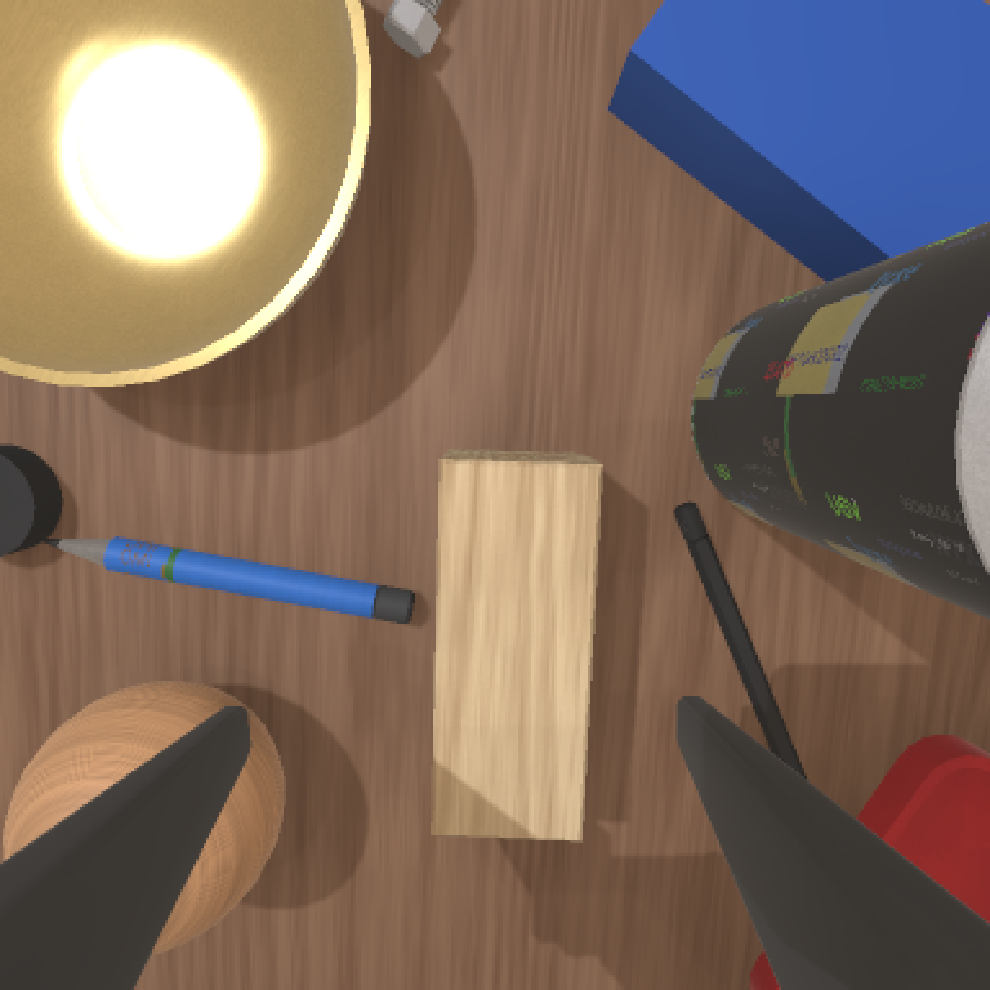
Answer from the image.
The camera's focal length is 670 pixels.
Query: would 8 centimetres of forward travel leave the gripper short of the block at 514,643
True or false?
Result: false
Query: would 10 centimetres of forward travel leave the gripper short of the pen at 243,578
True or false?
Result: false
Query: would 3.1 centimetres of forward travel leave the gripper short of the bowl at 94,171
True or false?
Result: true
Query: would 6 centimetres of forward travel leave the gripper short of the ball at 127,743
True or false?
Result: false
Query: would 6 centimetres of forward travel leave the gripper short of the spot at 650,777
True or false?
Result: true
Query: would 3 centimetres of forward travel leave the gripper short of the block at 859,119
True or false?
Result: true
